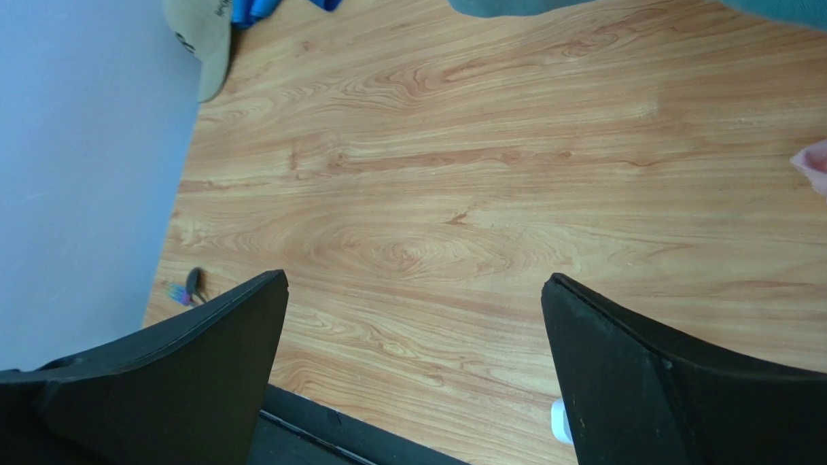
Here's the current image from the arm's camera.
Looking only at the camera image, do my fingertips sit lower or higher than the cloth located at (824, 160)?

Lower.

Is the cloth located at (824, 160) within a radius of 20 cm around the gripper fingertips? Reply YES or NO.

NO.

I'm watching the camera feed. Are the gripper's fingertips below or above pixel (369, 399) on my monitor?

Above.

